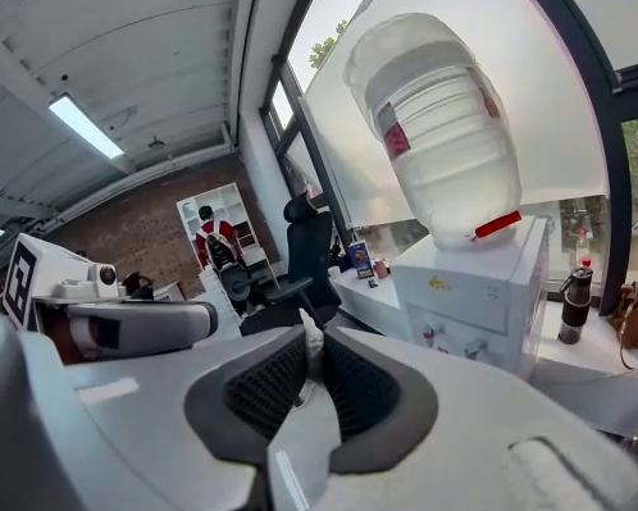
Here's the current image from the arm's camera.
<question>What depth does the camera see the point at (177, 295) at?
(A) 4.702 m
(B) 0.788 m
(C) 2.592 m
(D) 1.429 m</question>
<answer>(C) 2.592 m</answer>
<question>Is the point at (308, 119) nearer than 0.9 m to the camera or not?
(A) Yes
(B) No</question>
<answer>(B) No</answer>
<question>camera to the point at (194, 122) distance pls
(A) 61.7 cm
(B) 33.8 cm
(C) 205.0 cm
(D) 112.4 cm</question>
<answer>(C) 205.0 cm</answer>
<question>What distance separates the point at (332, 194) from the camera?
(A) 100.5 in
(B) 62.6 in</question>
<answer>(B) 62.6 in</answer>
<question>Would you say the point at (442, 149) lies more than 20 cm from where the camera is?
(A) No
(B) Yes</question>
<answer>(B) Yes</answer>
